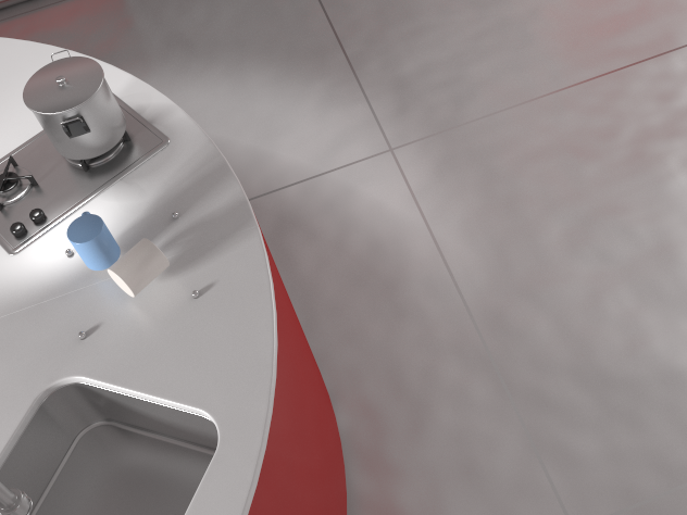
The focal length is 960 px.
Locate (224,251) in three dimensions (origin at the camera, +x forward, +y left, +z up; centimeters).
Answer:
(214, 26, 1)

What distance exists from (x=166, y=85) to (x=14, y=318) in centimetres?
190

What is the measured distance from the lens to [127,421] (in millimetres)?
2112

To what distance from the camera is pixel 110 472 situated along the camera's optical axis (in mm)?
2078

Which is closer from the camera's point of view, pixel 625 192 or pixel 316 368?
pixel 316 368

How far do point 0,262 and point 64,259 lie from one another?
0.15 metres

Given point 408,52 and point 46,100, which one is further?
point 408,52

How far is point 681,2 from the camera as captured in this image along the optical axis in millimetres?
3605

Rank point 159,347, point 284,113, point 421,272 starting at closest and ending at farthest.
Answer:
point 159,347 < point 421,272 < point 284,113

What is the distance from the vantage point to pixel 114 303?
6.91 feet

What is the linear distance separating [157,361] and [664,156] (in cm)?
195

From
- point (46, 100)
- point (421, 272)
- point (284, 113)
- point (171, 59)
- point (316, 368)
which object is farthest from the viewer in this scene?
point (171, 59)

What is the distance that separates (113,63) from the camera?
4.00 m

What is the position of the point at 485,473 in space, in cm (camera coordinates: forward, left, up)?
(265, -39, -59)

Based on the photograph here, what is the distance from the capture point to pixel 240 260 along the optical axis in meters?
2.11

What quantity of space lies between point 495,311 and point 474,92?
964 mm

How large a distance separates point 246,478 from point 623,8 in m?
2.62

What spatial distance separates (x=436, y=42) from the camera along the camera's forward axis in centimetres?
372

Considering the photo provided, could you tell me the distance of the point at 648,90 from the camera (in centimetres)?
337

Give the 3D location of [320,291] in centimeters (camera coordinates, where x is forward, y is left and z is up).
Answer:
(312, 7, -11)

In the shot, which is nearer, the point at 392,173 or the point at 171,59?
the point at 392,173

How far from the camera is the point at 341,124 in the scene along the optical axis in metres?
3.55

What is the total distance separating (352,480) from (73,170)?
112cm
